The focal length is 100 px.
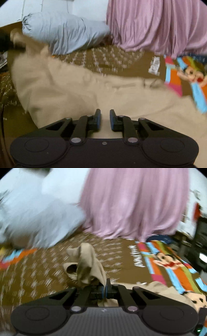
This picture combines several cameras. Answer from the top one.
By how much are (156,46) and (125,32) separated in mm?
428

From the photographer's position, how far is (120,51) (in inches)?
32.93

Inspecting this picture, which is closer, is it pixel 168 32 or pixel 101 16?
pixel 168 32

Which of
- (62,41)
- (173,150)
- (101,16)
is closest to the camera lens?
(173,150)

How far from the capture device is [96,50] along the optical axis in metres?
0.823

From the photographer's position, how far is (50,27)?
600 mm

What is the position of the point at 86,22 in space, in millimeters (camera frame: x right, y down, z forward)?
(-200, -739, 866)

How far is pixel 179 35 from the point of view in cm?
81.4

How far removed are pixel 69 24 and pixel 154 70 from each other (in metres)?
0.823

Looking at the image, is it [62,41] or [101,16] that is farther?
[101,16]

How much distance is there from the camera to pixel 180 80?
0.395 metres

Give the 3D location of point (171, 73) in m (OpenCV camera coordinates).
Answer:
(0.393, -0.091, 0.465)

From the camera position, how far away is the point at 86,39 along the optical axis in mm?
821

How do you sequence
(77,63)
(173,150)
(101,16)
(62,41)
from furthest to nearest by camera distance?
(101,16), (62,41), (77,63), (173,150)

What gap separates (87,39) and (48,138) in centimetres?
93.1

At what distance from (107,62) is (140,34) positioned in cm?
65.9

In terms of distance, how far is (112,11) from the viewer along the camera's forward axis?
1.057 meters

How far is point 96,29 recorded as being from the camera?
88.3cm

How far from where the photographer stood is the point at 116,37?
4.118ft

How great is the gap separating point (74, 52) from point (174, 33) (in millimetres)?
1232

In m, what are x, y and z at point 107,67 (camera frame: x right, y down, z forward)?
(0.016, -0.113, 0.487)

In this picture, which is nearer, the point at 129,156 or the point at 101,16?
the point at 129,156

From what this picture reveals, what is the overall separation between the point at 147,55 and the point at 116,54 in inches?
11.94
